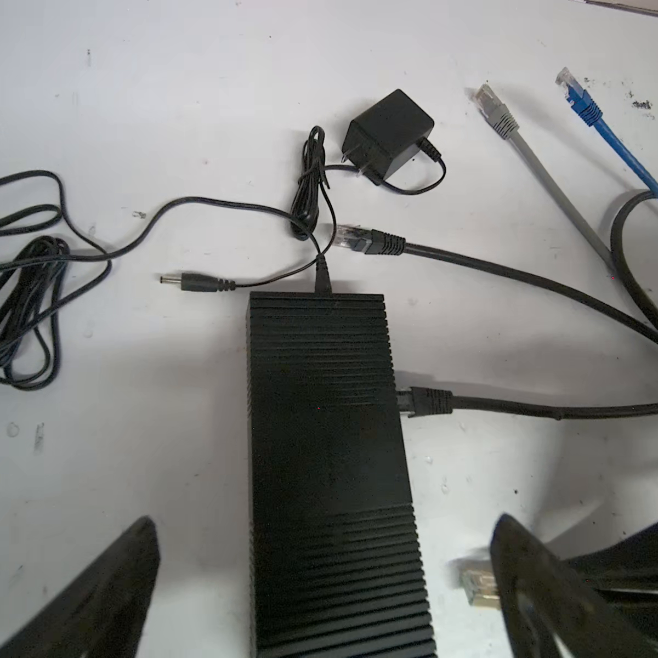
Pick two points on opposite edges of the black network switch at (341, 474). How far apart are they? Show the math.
Actual span ~ 6.5 cm
Edges: (250, 476), (408, 473)
Span in pixels = sqrt((408 - 250)**2 + (476 - 473)**2) = 158 px
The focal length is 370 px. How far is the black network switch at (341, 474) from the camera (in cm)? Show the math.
Distance from the camera = focal length * actual span / span in pixels = 370 * 6.5 / 158 = 15.2 cm
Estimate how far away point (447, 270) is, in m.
0.233
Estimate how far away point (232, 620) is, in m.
0.146
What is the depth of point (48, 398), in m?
0.158
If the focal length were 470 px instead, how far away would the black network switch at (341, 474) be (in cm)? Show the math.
Distance from the camera = focal length * actual span / span in pixels = 470 * 6.5 / 158 = 19.3 cm
